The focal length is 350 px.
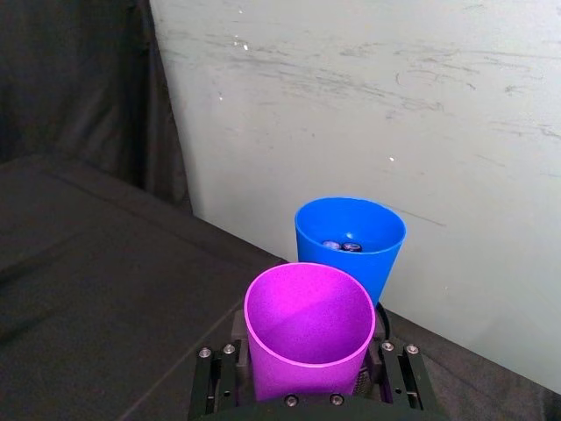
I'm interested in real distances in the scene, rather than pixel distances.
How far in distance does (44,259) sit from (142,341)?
0.20 metres

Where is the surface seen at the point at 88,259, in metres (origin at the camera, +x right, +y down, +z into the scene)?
(-0.244, 0.061, 0.437)

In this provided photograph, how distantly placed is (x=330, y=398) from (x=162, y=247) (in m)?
0.40

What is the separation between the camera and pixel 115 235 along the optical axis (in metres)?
0.48

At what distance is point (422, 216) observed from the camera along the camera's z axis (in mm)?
586

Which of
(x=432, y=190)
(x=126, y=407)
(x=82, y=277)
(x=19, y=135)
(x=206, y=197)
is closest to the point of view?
(x=126, y=407)

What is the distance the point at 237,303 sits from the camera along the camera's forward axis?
0.38 m

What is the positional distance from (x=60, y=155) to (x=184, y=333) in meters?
0.54

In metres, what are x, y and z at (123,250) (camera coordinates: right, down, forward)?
(-0.206, 0.052, 0.452)

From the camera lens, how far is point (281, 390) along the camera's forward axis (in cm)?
10.6

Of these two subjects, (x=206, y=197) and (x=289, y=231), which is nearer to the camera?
(x=289, y=231)

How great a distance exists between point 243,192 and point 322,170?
0.26 metres

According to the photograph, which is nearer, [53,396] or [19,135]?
[53,396]

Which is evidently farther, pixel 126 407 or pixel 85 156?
pixel 85 156

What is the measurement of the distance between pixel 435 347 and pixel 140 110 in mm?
782

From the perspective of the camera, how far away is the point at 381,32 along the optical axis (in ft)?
1.62

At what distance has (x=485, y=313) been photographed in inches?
23.51

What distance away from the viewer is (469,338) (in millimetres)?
643

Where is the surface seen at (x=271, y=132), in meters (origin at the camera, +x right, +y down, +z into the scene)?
(-0.018, -0.163, 0.719)

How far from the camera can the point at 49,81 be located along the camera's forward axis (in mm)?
644

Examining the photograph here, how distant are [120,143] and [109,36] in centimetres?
22.5

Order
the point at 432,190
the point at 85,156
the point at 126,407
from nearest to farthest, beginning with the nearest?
1. the point at 126,407
2. the point at 432,190
3. the point at 85,156

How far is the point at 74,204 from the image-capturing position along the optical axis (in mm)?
541
